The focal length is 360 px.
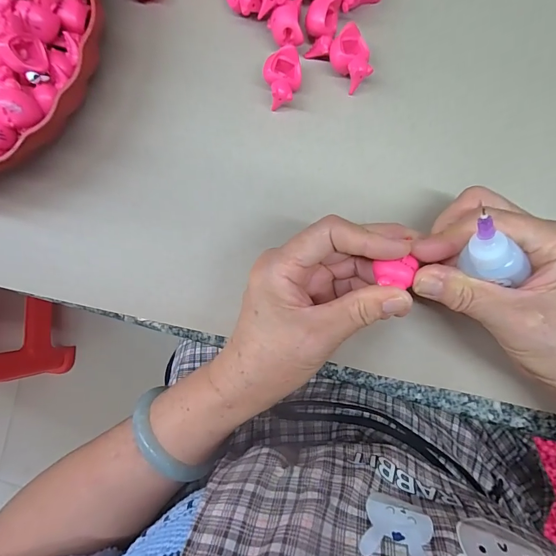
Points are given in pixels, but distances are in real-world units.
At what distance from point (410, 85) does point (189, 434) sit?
0.265m

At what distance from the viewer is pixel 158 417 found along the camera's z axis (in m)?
0.229

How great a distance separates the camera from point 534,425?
249mm

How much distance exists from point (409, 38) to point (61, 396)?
1.227 meters

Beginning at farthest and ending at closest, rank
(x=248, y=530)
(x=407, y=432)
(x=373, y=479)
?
1. (x=407, y=432)
2. (x=373, y=479)
3. (x=248, y=530)

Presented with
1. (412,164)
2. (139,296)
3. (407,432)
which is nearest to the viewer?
(412,164)

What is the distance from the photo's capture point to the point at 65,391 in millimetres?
1079

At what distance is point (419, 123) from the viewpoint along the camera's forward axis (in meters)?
0.242

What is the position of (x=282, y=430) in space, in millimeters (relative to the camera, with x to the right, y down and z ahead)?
(4, 125, 298)

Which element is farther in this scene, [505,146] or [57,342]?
[57,342]

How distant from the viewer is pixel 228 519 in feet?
0.565

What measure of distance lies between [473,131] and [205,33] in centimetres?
19.8

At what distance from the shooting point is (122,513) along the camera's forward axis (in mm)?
224

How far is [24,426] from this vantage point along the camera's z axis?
1.073 meters

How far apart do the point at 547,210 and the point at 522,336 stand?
0.118 m

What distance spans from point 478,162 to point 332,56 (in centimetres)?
11.9

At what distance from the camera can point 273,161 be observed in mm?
251

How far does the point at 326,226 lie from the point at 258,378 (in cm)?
8.9

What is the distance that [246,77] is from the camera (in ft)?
0.830

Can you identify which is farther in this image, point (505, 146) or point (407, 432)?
point (407, 432)

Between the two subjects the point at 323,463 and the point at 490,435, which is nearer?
the point at 323,463

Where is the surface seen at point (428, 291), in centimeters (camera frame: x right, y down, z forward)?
(8.0, 0.7, 19.4)

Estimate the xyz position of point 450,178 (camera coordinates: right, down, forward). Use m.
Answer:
(0.115, -0.066, 0.241)
